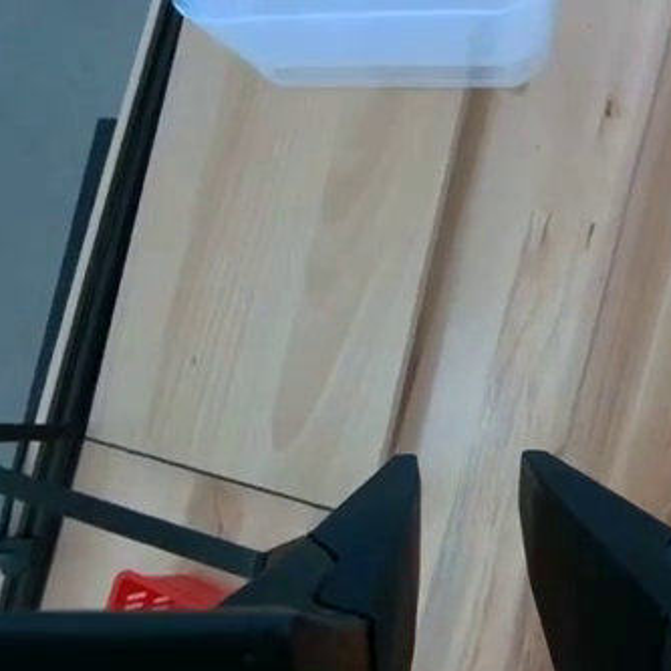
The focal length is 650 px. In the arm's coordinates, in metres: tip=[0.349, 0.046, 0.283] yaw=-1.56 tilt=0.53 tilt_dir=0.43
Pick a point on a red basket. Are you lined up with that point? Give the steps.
Red basket: at (144, 593)
Going straight down, the gripper lands at: (541, 462)
Offset right in the picture: about -0.241 m
Offset up in the picture: about -0.079 m
Picture right, in the arm's axes = (cos(yaw), sin(yaw)) = (cos(-1.56), sin(-1.56)) = (0.011, -1.000)
Picture up, in the arm's axes = (-sin(yaw), cos(yaw)) = (1.000, 0.011)
Move = offset right * picture right + offset up * picture up = -0.241 * (0.011, -1.000) + (-0.079) * (1.000, 0.011) = (-0.082, 0.240) m
New position = tip + move = (0.349, 0.046) + (-0.082, 0.240) = (0.267, 0.286) m
Distance to move = sqrt((-0.082)^2 + 0.240^2) = 0.254 m
Lined up (within 0.02 m)? 0.254 >= 0.02, so no
